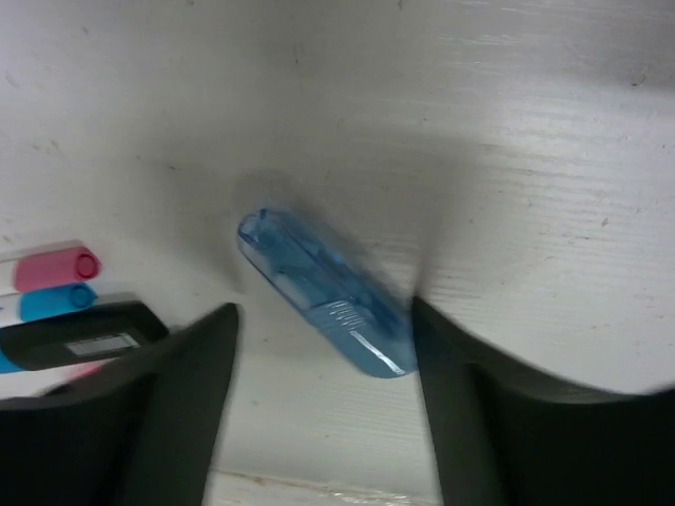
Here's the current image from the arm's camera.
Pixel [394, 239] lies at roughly 12.8 centimeters from the camera.
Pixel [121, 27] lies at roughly 9.4 centimeters from the camera.
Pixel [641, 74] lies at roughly 8.9 centimeters from the camera.
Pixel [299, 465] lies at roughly 26.9 centimeters from the camera.
